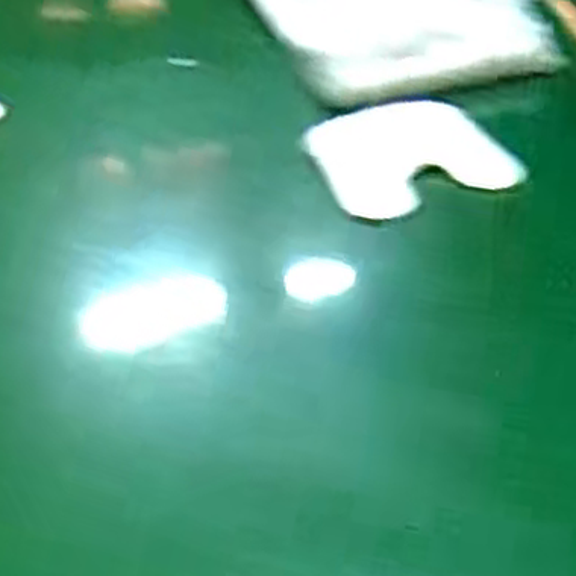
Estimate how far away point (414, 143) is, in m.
0.738
